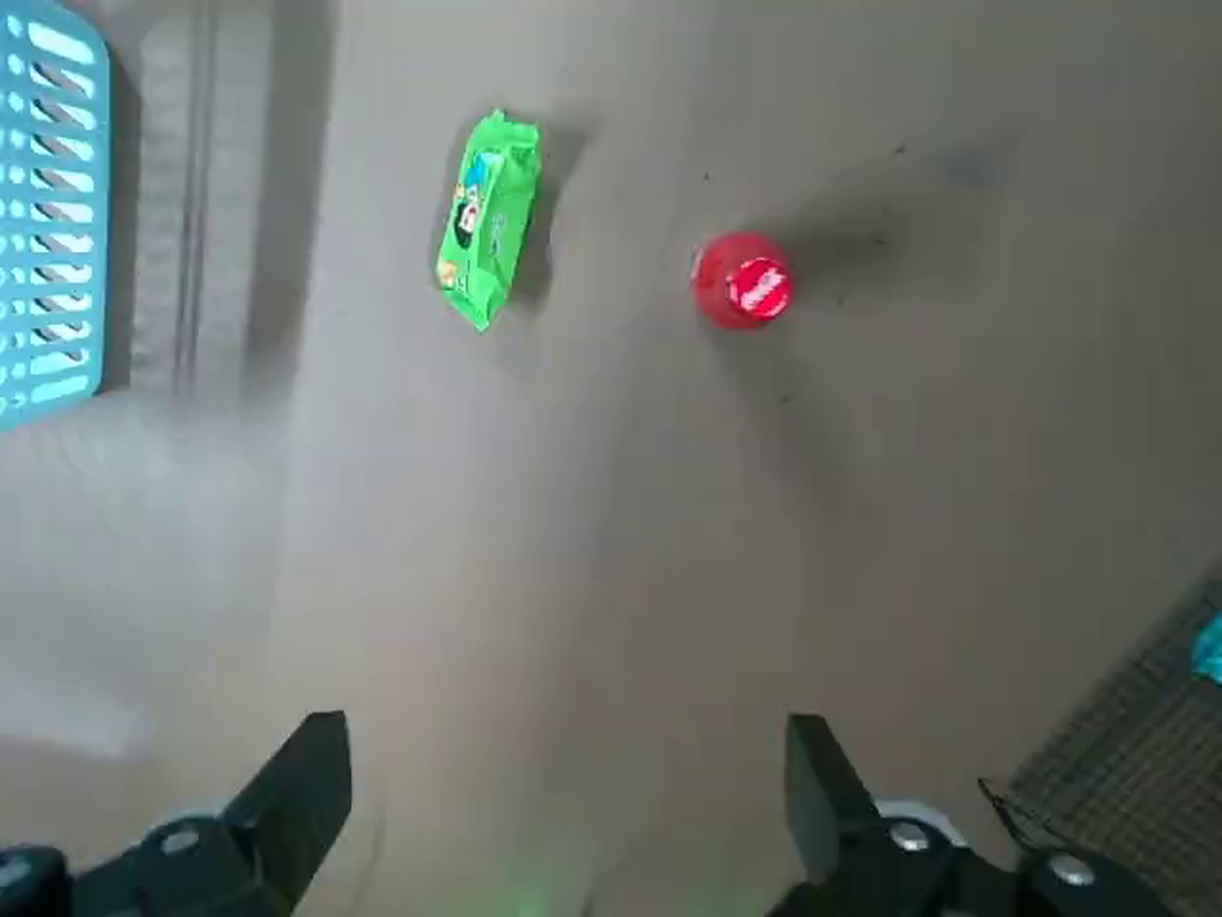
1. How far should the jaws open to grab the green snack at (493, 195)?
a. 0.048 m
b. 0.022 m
a. 0.048 m
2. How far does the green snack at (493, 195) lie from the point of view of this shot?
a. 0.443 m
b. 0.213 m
a. 0.443 m
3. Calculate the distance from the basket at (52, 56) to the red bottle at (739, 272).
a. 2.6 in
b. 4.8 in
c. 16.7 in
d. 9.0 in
c. 16.7 in
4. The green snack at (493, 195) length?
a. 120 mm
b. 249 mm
a. 120 mm
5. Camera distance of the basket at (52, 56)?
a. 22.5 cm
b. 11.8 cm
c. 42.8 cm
c. 42.8 cm
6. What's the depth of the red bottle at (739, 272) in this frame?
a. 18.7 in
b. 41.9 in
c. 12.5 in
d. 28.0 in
c. 12.5 in
